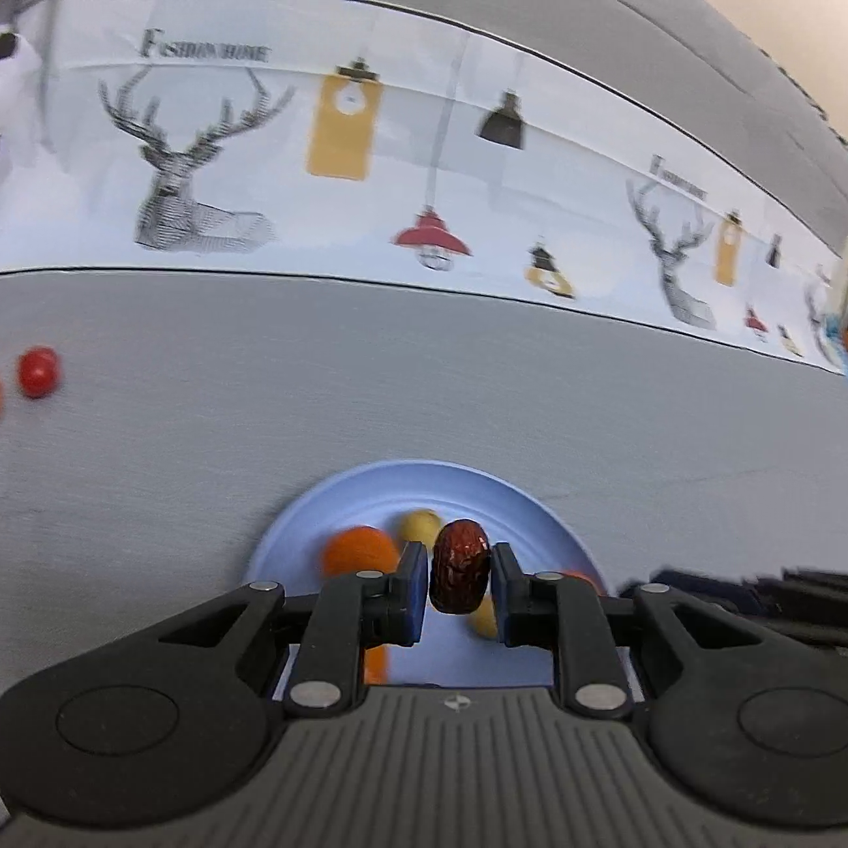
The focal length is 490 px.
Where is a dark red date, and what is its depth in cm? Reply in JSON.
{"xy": [460, 564], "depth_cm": 13.9}
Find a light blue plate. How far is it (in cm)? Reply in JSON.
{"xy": [528, 515], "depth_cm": 28.0}
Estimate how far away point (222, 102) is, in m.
0.328
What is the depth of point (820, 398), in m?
0.730
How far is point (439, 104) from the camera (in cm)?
40.7
